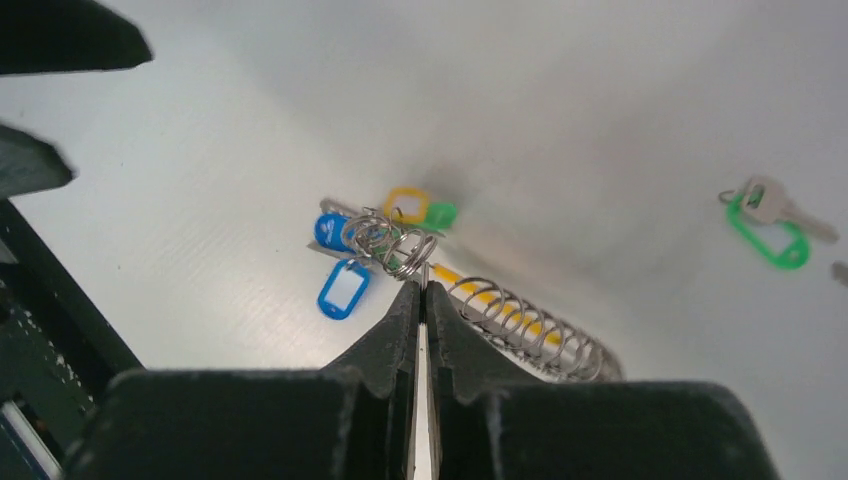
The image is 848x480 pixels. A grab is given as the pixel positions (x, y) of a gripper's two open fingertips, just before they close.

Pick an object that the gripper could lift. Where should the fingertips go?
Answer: [[520, 328], [542, 287]]

